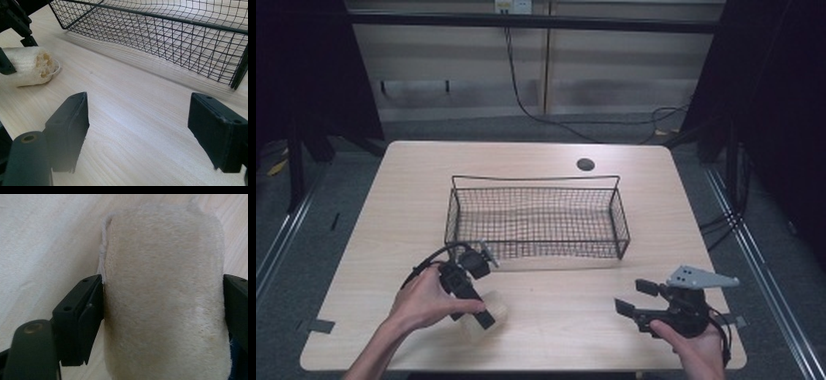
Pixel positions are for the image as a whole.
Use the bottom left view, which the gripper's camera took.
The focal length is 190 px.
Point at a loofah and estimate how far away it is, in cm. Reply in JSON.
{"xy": [164, 288], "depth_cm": 8.1}
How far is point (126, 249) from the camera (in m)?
0.086
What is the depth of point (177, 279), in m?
0.081
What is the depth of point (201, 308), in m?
0.081
